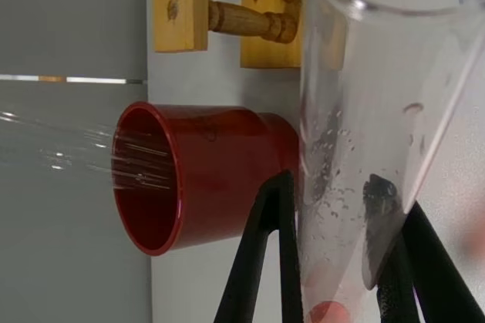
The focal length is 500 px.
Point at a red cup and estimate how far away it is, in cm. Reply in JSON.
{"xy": [227, 146], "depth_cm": 25.8}
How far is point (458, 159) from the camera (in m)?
0.227
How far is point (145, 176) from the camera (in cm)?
29.7
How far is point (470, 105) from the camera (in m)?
0.219
